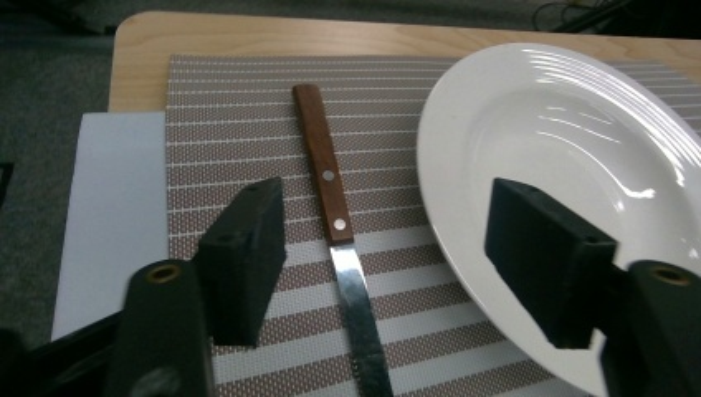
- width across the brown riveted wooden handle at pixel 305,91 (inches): 0.6
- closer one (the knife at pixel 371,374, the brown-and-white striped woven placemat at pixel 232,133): knife
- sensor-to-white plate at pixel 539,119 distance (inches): 9.4
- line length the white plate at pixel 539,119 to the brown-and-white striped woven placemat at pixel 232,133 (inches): 7.8
